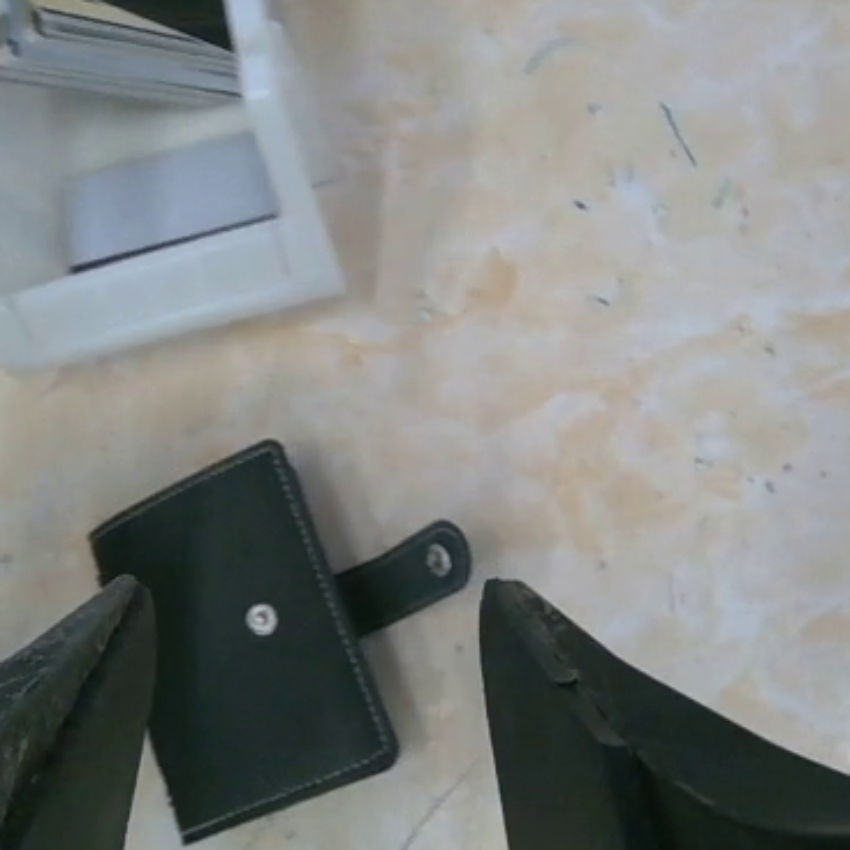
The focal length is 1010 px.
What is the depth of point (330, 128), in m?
0.363
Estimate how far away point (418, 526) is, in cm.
32.3
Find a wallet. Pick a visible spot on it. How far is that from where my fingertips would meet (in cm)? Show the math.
Where the fingertips would meet: pixel (321, 596), depth ≈ 14.9 cm
Wallet: pixel (269, 716), depth ≈ 29.6 cm
Ahead = object depth − fingertip depth = 29.6 − 14.9 = 14.7 cm
Right of the fingertips ≈ -1.9 cm
Down from the fingertips ≈ 5.6 cm
Distance = √(ahead² + right² + down²) = √(14.7² + (-1.9)² + 5.6²) = 15.8 cm
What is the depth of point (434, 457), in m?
0.326
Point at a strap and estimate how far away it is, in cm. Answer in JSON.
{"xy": [411, 577], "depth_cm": 29.9}
